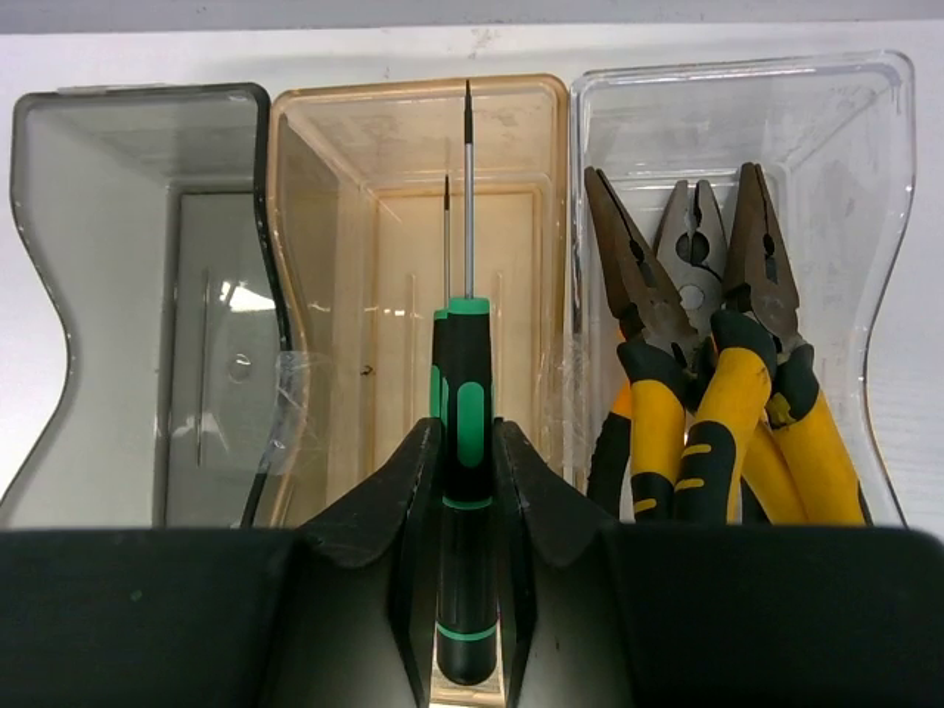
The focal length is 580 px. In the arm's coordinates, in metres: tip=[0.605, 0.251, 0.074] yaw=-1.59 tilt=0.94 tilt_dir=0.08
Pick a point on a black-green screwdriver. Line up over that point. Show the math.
Black-green screwdriver: at (468, 376)
Where the gripper would land: (467, 432)
Offset right in the picture: about 0.003 m
Offset up in the picture: about 0.013 m
Picture right, in the arm's axes = (cos(yaw), sin(yaw)) = (cos(-1.59), sin(-1.59)) = (-0.019, -1.000)
Picture up, in the arm's axes = (-sin(yaw), cos(yaw)) = (1.000, -0.019)
Move = offset right * picture right + offset up * picture up = 0.003 * (-0.019, -1.000) + 0.013 * (1.000, -0.019) = (0.013, -0.003) m
Target = tip + move = (0.605, 0.251) + (0.013, -0.003) = (0.618, 0.248) m
Distance to move = sqrt(0.013^2 + (-0.003)^2) = 0.013 m
Lined up already (within 0.02 m)? 0.013 < 0.02, so yes
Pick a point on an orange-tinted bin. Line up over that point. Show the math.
Orange-tinted bin: at (516, 148)
Where the gripper would land: (467, 432)
Offset right in the picture: about 0.011 m
Offset up in the picture: about 0.087 m
Picture right, in the arm's axes = (cos(yaw), sin(yaw)) = (cos(-1.59), sin(-1.59)) = (-0.019, -1.000)
Picture up, in the arm's axes = (-sin(yaw), cos(yaw)) = (1.000, -0.019)
Move = offset right * picture right + offset up * picture up = 0.011 * (-0.019, -1.000) + 0.087 * (1.000, -0.019) = (0.087, -0.013) m
Target = tip + move = (0.605, 0.251) + (0.087, -0.013) = (0.692, 0.238) m
Distance to move = sqrt(0.087^2 + (-0.013)^2) = 0.088 m
Lined up already (within 0.02 m)? 0.088 >= 0.02, so no
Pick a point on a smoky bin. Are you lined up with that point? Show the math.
Smoky bin: at (133, 221)
Where the gripper would land: (467, 432)
Offset right in the picture: about -0.131 m
Offset up in the picture: about 0.074 m
Picture right, in the arm's axes = (cos(yaw), sin(yaw)) = (cos(-1.59), sin(-1.59)) = (-0.019, -1.000)
Picture up, in the arm's axes = (-sin(yaw), cos(yaw)) = (1.000, -0.019)
Move = offset right * picture right + offset up * picture up = -0.131 * (-0.019, -1.000) + 0.074 * (1.000, -0.019) = (0.076, 0.130) m
Target = tip + move = (0.605, 0.251) + (0.076, 0.130) = (0.681, 0.381) m
Distance to move = sqrt(0.076^2 + 0.130^2) = 0.151 m
Lined up (within 0.02 m)? 0.151 >= 0.02, so no
